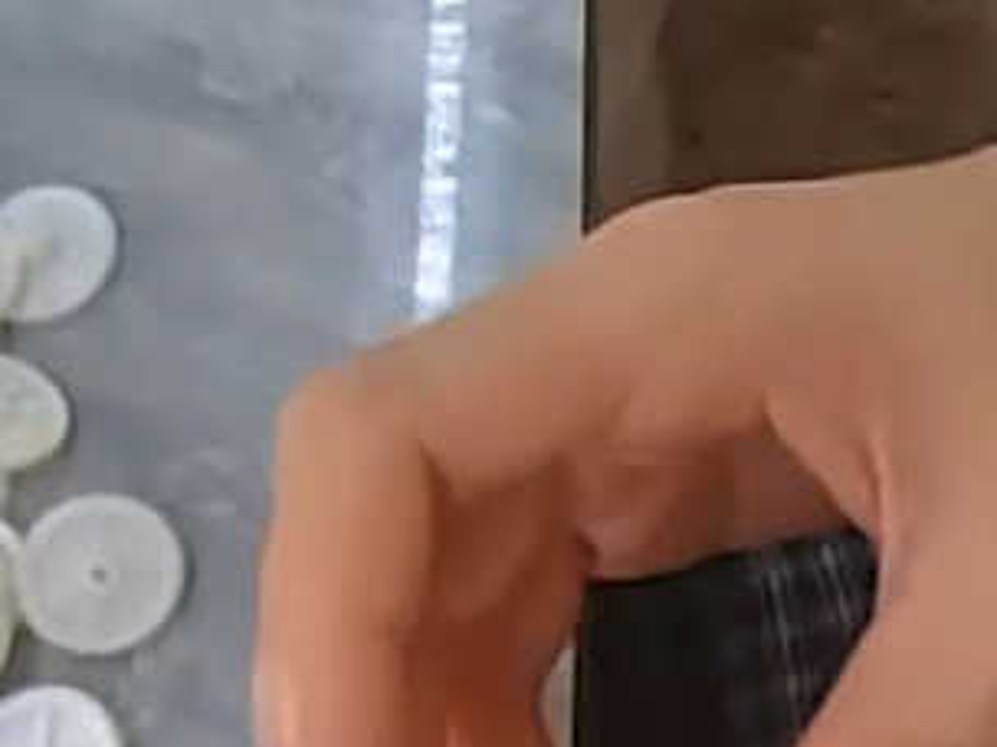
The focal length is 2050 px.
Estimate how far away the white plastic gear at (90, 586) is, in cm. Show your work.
Endpoints: (15, 575), (188, 575)
Real size: about 2.4 cm
Size in the image = 188 - 15 = 173 px
Depth = focal length * real size / size in the image = 2050 * 2.4 / 173 = 28.4 cm
